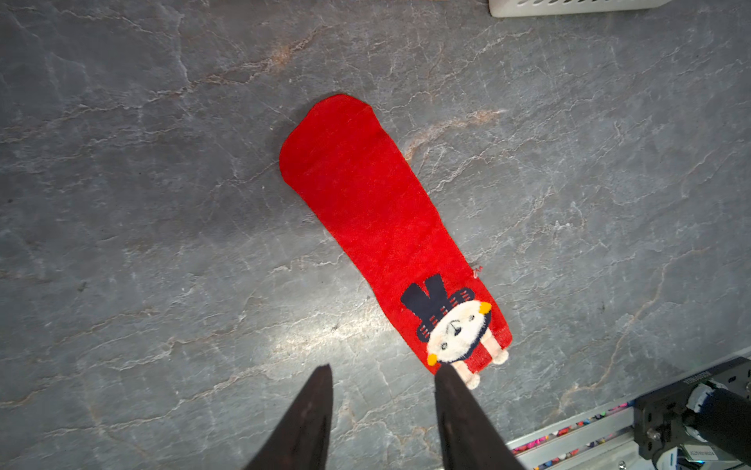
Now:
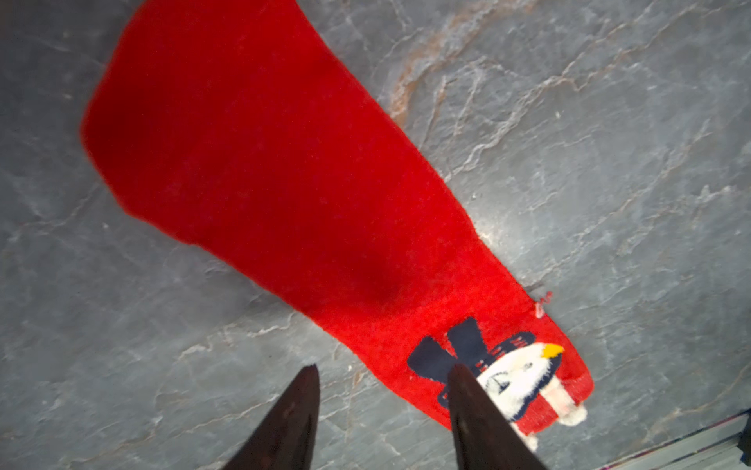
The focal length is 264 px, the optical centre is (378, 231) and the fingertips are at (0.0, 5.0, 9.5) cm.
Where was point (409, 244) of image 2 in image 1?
[408, 222]
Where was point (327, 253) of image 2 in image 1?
[367, 219]
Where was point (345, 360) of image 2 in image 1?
[364, 293]
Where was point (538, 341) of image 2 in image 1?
[477, 298]
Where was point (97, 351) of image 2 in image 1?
[229, 258]
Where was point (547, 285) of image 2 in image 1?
[480, 264]
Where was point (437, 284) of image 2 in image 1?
[420, 248]
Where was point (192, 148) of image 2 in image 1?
[320, 157]
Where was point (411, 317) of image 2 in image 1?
[405, 266]
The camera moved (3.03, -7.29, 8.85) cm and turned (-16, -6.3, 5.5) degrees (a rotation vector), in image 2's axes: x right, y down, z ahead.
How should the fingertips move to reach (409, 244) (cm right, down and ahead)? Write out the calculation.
Match in image 1: (408, 222)
Lens distortion: small
Without the rotation = (408, 222) rotated by (16, 6.3, -5.5) degrees = (436, 140)
Disparity in y = 140 − 244 = -104 px
Pixels from centre = 140 − 231 = -91 px
Depth = (focal length × move down − pixels from centre × move ahead) ÷ disparity = (264 × (-7.29) − (-91) × 8.85) ÷ (-104) = (-1924.56 − (-805.35)) ÷ (-104) = -1119.21 ÷ (-104) = 10.8 cm
Right of the camera = (x − centre x) × depth ÷ focal length = (409 − 378) × 10.8 ÷ 264 = 1.3 cm
Down from the camera = (y − centre y) × depth ÷ focal length = (244 − 231) × 10.8 ÷ 264 = 0.5 cm
From the fingertips = (right, down, depth) − fingertips = (1.3, 0.5, 10.8) − (0.0, 5.0, 9.5) = (1.3, -4.5, 1.3) cm
Is that point where the fingertips would close? no
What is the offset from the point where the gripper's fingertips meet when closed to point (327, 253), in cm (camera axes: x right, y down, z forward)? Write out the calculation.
Match in image 1: (367, 219)
Lens distortion: small
Without the rotation = (367, 219) rotated by (16, 6.3, -5.5) degrees = (392, 142)
Disparity in y = 142 − 253 = -111 px
Pixels from centre = 142 − 231 = -89 px
Depth = (focal length × move down − pixels from centre × move ahead) ÷ disparity = (264 × (-7.29) − (-89) × 8.85) ÷ (-111) = (-1924.56 − (-787.65)) ÷ (-111) = -1136.91 ÷ (-111) = 10.2 cm
Right of the camera = (x − centre x) × depth ÷ focal length = (327 − 378) × 10.2 ÷ 264 = -2.0 cm
Down from the camera = (y − centre y) × depth ÷ focal length = (253 − 231) × 10.2 ÷ 264 = 0.8 cm
From the fingertips = (right, down, depth) − fingertips = (-2.0, 0.8, 10.2) − (0.0, 5.0, 9.5) = (-2.0, -4.2, 0.7) cm
Is that point where the fingertips would close? no
